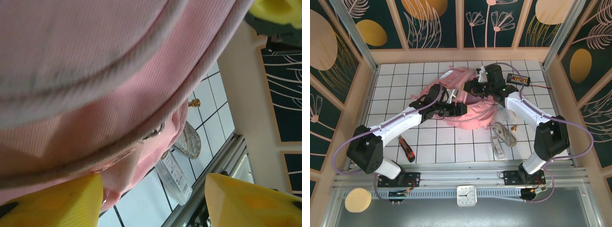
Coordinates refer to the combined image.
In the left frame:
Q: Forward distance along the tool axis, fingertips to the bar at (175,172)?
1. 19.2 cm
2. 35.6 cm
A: 1.
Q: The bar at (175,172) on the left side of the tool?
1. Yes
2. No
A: 2.
